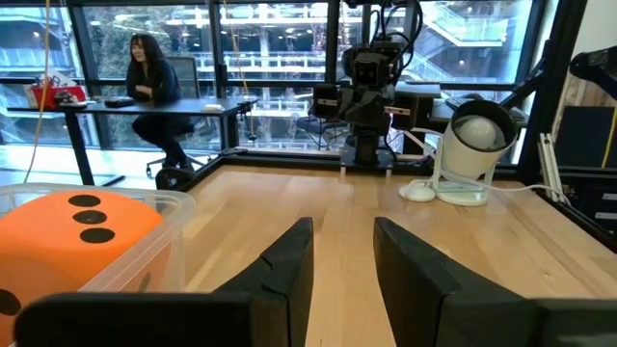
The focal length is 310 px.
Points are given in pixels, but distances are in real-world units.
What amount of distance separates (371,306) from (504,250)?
0.28 m

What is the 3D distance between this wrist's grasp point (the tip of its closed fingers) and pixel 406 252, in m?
0.04

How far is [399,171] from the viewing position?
880 mm

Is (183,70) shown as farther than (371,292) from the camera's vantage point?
Yes

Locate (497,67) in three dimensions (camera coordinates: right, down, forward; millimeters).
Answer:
(1708, -997, 2828)

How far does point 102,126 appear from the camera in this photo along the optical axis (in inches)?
128.04

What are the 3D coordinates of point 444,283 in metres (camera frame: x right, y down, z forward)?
(0.027, 0.022, 0.063)

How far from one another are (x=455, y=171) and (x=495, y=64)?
107.19 inches

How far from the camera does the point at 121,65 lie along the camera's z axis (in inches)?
124.77

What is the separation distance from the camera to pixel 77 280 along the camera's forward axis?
16.6 centimetres

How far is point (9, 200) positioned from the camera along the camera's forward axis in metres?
0.26

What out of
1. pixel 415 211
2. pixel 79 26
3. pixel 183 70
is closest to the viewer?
pixel 415 211

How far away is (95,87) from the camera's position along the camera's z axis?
3255mm

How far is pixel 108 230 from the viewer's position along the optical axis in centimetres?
19.3

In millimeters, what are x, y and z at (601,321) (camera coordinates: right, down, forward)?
(33, 16, 35)

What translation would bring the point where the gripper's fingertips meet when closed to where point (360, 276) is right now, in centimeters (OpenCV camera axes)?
(6.1, 12.6, 34.6)

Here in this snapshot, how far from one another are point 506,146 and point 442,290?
67.9 centimetres

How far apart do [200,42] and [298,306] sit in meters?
3.41

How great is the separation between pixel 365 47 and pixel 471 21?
9.305 feet

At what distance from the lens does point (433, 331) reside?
0.06m

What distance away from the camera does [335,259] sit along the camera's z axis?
19.42 inches

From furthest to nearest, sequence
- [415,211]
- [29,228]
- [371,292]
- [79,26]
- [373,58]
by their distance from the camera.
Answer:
[79,26] → [415,211] → [373,58] → [371,292] → [29,228]

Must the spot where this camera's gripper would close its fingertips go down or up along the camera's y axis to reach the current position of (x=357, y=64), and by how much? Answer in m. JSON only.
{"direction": "up", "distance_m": 0.200}

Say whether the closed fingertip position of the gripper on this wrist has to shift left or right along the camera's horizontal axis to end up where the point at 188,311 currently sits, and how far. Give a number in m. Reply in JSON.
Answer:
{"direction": "left", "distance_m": 0.024}

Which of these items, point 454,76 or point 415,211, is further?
point 454,76

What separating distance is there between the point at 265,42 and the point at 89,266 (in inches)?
119.59

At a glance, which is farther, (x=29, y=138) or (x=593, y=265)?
(x=29, y=138)
